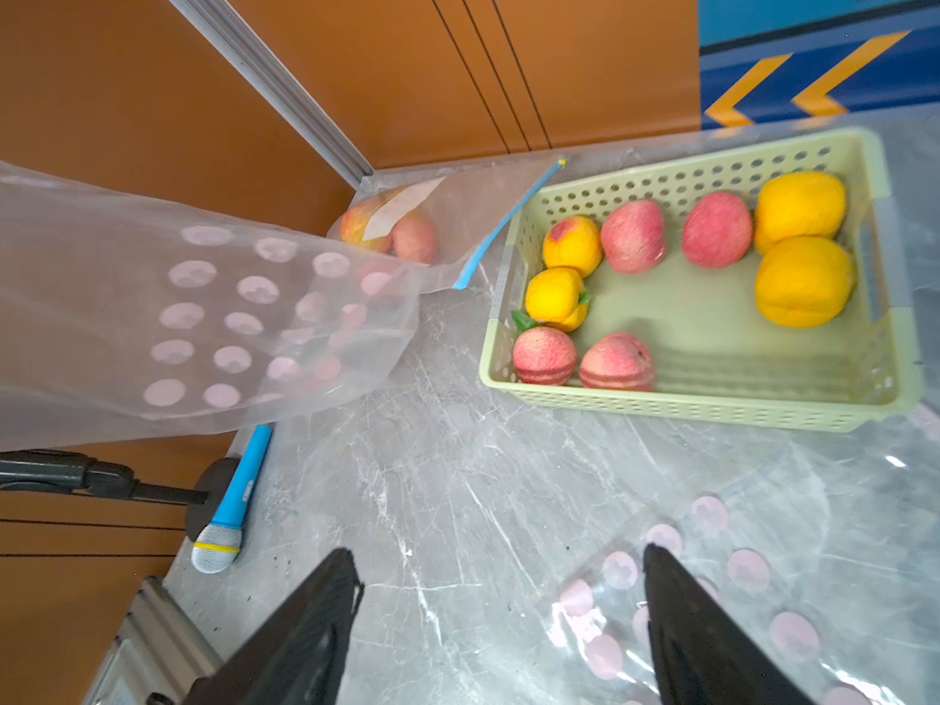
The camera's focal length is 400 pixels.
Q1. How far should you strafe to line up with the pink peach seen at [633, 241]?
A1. right: 12.5 centimetres

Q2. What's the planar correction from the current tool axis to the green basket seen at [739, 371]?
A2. right: 20.6 centimetres, down: 8.3 centimetres

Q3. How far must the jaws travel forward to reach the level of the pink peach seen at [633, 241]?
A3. 31.2 centimetres

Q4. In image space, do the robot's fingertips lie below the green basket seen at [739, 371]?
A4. yes

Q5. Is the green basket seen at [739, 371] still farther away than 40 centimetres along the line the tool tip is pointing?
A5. no

